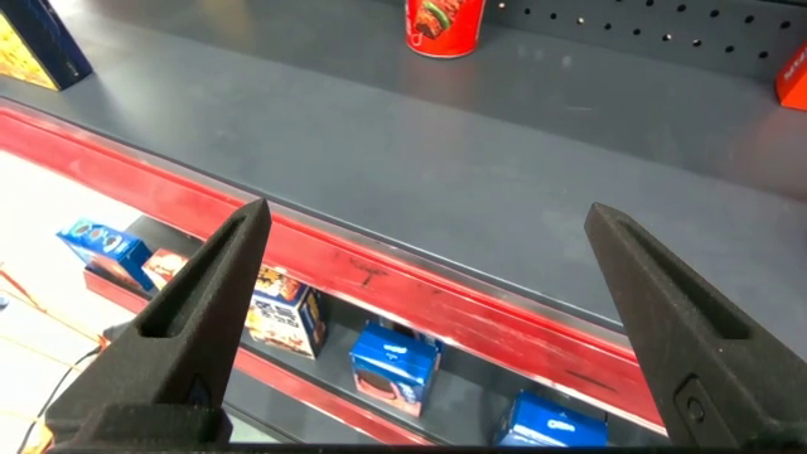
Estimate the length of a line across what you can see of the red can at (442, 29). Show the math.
Actual span ≈ 6.6 cm
Endpoints: (406, 29), (478, 29)
Span in the image = 478 − 406 = 72 px
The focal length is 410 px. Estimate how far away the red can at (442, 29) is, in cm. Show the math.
Distance = focal length × actual span ÷ span in the image = 410 × 6.6 ÷ 72 = 37.6 cm
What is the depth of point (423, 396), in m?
0.484
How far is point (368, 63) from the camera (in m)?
0.371
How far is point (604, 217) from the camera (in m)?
0.113
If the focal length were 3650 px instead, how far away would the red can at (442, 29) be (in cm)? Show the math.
Distance = focal length × actual span ÷ span in the image = 3650 × 6.6 ÷ 72 = 334.6 cm
